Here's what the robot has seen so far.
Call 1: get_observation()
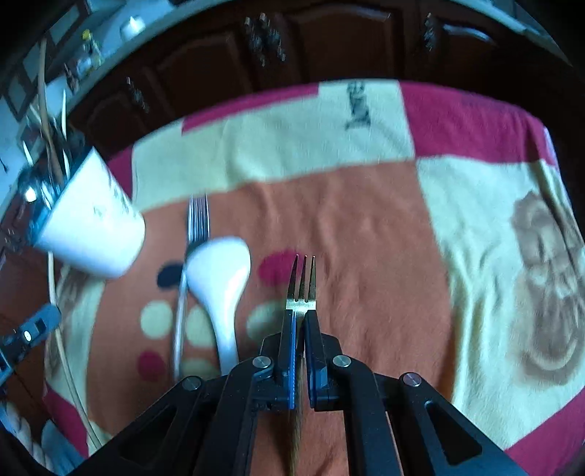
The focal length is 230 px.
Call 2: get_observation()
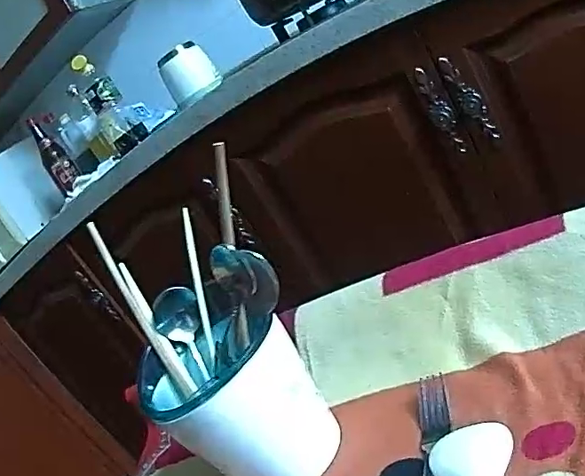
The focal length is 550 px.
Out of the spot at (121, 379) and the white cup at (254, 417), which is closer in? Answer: the white cup at (254, 417)
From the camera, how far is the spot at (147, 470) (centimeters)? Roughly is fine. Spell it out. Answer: fifty-seven centimetres
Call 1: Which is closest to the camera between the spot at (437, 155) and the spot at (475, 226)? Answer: the spot at (475, 226)
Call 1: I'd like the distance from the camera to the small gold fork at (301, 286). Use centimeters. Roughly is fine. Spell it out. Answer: fourteen centimetres
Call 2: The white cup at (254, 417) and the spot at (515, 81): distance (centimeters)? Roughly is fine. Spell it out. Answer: sixty-one centimetres
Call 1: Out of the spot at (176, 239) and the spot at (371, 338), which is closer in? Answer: the spot at (371, 338)
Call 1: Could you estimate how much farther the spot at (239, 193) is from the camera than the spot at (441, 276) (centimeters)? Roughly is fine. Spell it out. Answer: seven centimetres
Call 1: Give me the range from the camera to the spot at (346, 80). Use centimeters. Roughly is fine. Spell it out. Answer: forty-five centimetres
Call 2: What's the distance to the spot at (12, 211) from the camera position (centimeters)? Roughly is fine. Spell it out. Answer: one hundred forty-five centimetres
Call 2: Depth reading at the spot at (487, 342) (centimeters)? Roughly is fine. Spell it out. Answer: thirty-nine centimetres
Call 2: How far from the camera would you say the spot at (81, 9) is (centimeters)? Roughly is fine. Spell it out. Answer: one hundred twenty centimetres
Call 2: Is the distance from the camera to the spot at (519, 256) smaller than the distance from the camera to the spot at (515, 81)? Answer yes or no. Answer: yes
